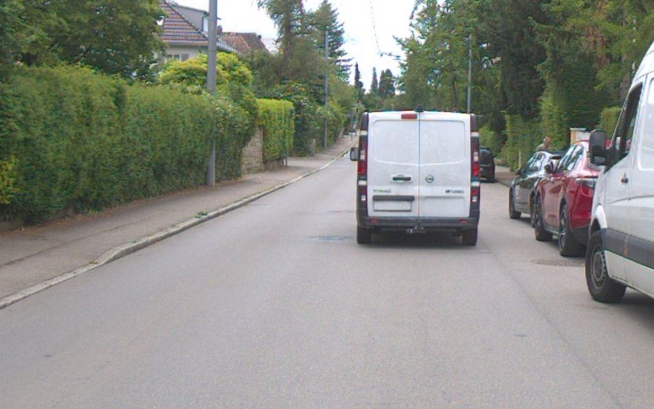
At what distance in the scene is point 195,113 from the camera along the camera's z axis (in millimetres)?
30544

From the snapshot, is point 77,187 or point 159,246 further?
point 77,187

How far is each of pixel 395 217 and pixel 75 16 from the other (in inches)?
893

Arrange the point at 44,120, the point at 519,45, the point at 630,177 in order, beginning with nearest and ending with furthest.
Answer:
the point at 630,177, the point at 44,120, the point at 519,45

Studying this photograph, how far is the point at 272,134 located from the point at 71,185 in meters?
33.2

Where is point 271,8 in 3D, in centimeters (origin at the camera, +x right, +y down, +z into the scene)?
(-359, -1211, 7519)

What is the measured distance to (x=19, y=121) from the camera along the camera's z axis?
54.6 ft

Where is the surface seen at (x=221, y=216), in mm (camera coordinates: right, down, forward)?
(-2187, 221, 24696)

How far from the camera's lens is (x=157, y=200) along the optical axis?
86.5 feet

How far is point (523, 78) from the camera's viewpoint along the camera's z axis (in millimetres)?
48980

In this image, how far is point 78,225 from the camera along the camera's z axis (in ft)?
63.6

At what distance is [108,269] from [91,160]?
6.19 m

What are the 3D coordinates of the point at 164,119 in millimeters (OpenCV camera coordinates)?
(-3648, -1836, 26534)

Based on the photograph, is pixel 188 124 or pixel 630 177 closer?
pixel 630 177

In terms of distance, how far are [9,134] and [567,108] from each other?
2760 cm

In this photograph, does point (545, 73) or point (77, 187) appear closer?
point (77, 187)

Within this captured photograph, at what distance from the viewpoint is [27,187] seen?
682 inches

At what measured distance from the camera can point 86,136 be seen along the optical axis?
20.0m

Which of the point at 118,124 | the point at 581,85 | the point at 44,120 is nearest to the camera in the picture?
the point at 44,120

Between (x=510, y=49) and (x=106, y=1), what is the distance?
1957 cm

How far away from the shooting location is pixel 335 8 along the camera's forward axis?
79308mm

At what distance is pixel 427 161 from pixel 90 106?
262 inches

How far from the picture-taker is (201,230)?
20473mm
